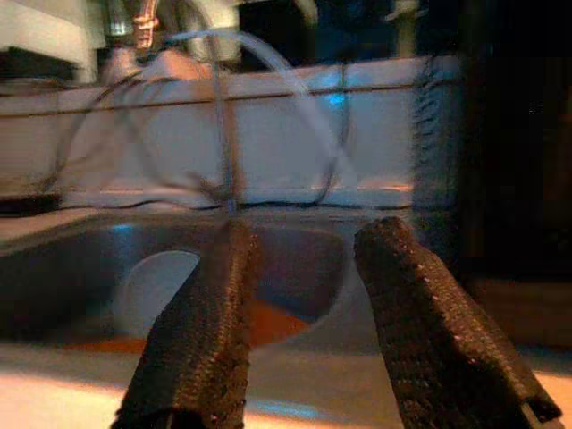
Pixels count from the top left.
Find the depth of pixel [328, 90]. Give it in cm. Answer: ~53.6 centimeters.
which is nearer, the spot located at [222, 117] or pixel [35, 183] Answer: The spot located at [222, 117].
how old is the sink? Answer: Can't tell the sink's age from this photo.
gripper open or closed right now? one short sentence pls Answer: The gripper is open.
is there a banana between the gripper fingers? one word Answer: No
